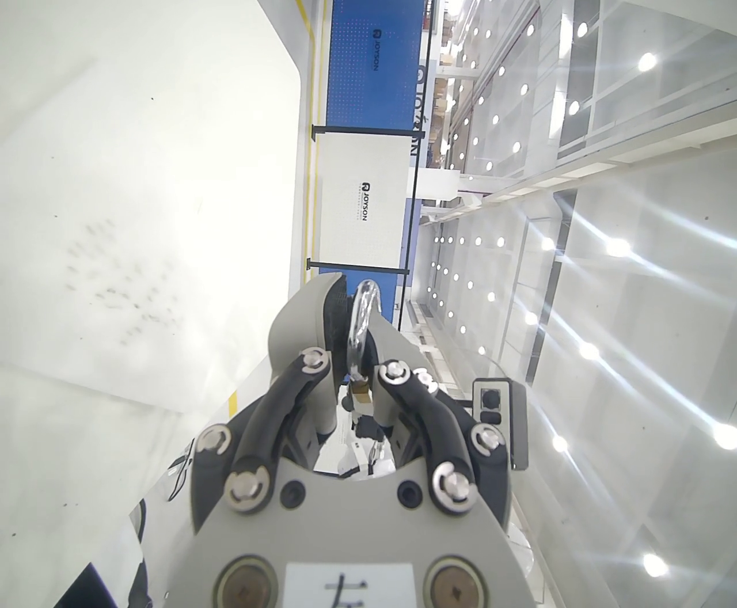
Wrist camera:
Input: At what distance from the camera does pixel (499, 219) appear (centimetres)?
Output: 944.9 cm
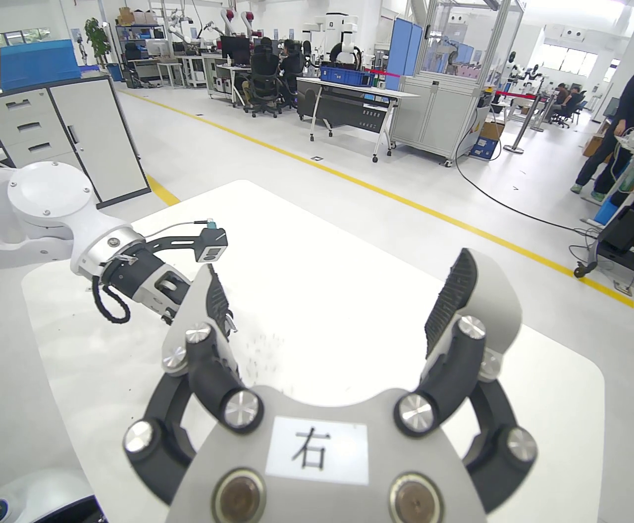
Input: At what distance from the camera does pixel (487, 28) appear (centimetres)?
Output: 219.6 cm
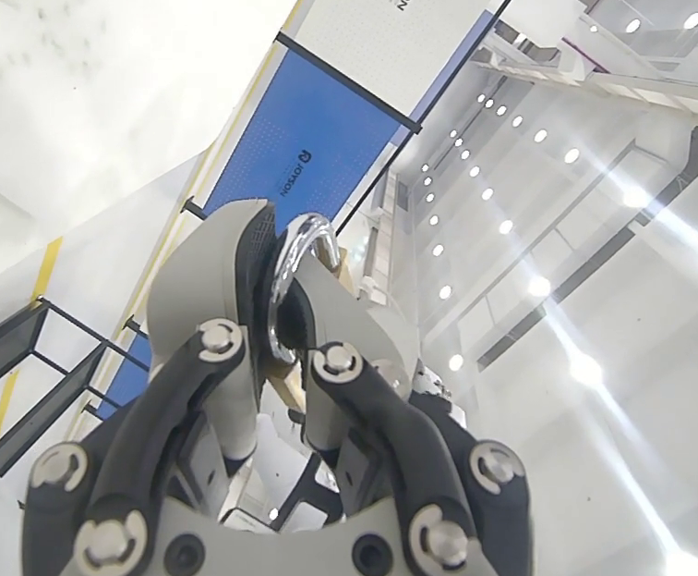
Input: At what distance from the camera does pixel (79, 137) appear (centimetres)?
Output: 27.4 cm
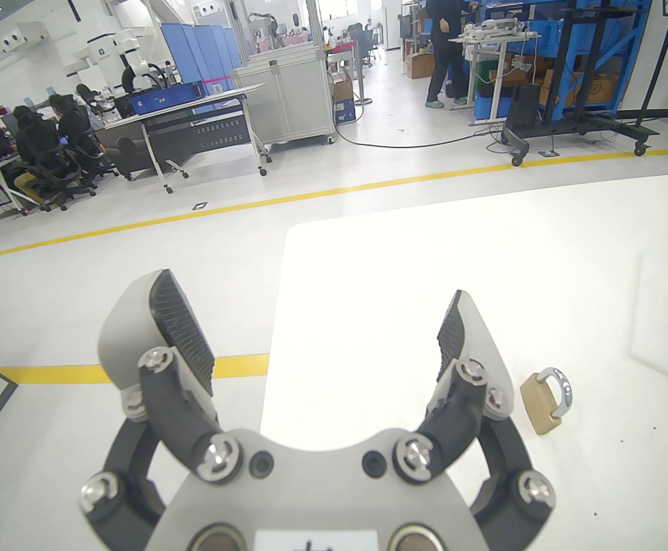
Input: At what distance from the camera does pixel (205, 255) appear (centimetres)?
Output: 180.6 cm
